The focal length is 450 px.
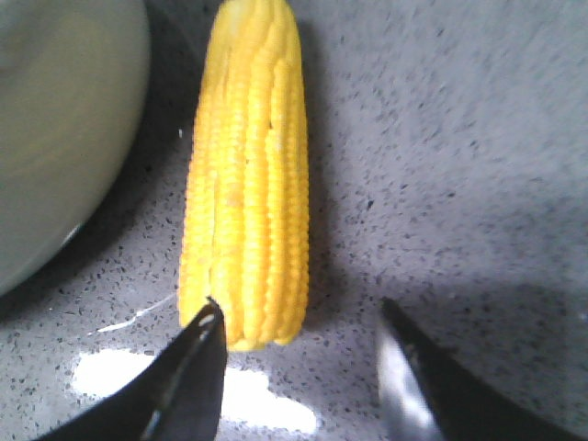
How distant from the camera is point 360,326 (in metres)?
0.193

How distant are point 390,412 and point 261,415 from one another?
10.7cm

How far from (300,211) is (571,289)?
0.112m

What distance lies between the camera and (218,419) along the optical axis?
0.102 meters

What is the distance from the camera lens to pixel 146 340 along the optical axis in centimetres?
20.9

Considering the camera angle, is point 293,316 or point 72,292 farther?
point 72,292

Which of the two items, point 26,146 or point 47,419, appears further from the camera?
point 47,419

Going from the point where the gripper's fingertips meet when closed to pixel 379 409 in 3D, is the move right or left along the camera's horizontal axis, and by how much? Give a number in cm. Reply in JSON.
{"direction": "right", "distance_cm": 3.3}

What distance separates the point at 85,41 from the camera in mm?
164

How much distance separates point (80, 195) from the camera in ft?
0.615

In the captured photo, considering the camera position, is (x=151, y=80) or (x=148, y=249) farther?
(x=151, y=80)

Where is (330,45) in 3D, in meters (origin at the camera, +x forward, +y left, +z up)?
(0.231, -0.017, 0.085)

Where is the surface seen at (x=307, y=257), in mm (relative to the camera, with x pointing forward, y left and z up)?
(181, -4, -19)

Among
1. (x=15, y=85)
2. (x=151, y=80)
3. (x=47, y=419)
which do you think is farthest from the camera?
(x=151, y=80)

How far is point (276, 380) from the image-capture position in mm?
194

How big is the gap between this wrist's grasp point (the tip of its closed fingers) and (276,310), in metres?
0.045

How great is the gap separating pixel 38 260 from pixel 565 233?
0.721 ft

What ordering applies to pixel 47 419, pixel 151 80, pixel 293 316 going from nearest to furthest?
1. pixel 293 316
2. pixel 47 419
3. pixel 151 80

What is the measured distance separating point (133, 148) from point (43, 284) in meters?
0.081

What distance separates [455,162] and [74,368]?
0.200m

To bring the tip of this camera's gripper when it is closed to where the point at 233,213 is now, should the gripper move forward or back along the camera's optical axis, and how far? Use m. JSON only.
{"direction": "forward", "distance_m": 0.049}

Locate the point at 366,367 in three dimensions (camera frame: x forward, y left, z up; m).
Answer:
(0.188, -0.029, -0.065)

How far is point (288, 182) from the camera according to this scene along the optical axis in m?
0.175

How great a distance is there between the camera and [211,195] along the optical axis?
0.556 feet

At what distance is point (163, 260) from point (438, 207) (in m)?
0.131

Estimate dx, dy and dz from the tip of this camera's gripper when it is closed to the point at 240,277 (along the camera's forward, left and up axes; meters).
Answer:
(0.044, 0.021, 0.008)

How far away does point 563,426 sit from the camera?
6.69 inches
